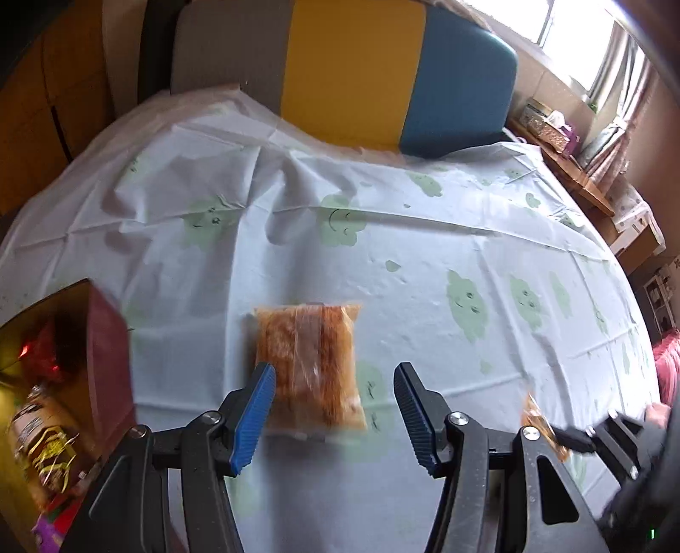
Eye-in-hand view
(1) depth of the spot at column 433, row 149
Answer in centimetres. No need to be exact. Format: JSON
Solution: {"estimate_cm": 71}
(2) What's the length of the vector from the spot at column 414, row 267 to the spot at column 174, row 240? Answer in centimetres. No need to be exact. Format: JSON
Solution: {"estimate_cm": 21}
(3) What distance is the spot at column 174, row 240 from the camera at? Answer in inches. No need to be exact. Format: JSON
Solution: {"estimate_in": 7}
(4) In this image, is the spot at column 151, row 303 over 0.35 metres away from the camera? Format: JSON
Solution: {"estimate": false}
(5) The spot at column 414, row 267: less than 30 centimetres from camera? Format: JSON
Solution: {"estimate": true}
